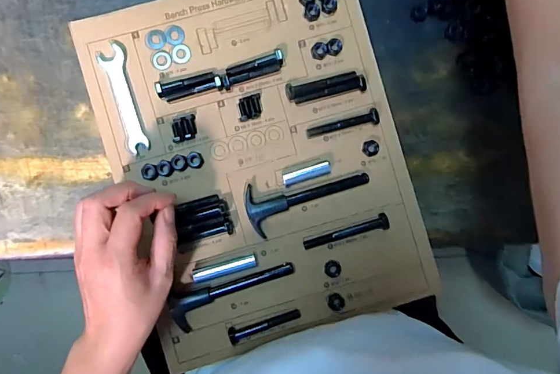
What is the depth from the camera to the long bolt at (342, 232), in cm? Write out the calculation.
Opposite edges: (303, 242), (388, 220)
True size parallel to the image plane ≈ 9.2 cm
Apparent size = √((388 - 303)² + (242 - 220)²) = 88 px
Focal length ≈ 400 px
Distance = focal length × true size / apparent size = 400 × 9.2 / 88 = 41.8 cm
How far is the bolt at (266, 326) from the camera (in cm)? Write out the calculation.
Opposite edges: (229, 338), (297, 309)
True size parallel to the image plane ≈ 7.7 cm
Apparent size = √((297 - 229)² + (338 - 309)²) = 74 px
Distance = focal length × true size / apparent size = 400 × 7.7 / 74 = 41.6 cm
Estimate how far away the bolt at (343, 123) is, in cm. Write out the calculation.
Opposite edges: (307, 130), (378, 115)
True size parallel to the image plane ≈ 7.6 cm
Apparent size = √((378 - 307)² + (130 - 115)²) = 73 px
Distance = focal length × true size / apparent size = 400 × 7.6 / 73 = 41.6 cm
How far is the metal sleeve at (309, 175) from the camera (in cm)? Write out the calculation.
Opposite edges: (282, 181), (331, 166)
True size parallel to the image plane ≈ 5.3 cm
Apparent size = √((331 - 282)² + (181 - 166)²) = 51 px
Distance = focal length × true size / apparent size = 400 × 5.3 / 51 = 41.6 cm
